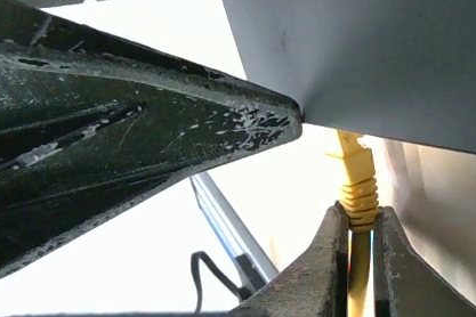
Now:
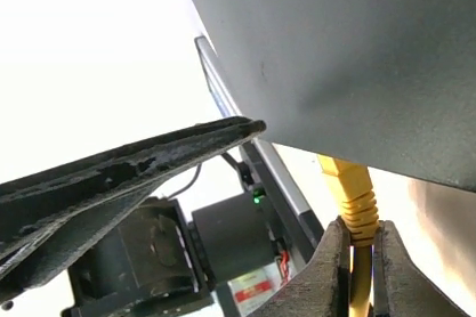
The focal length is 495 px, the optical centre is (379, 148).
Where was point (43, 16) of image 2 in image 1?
hidden
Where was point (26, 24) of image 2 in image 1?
hidden
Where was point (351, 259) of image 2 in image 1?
on the gripper
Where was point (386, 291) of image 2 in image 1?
on the gripper
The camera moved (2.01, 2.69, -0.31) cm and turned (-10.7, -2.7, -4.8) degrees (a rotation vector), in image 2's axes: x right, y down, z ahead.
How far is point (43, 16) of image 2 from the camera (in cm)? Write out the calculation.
Same point in image 1: hidden, so can't triangulate
Depth ~ 52.8 cm
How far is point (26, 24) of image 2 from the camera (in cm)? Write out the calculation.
Same point in image 1: hidden, so can't triangulate
Depth ~ 52.5 cm
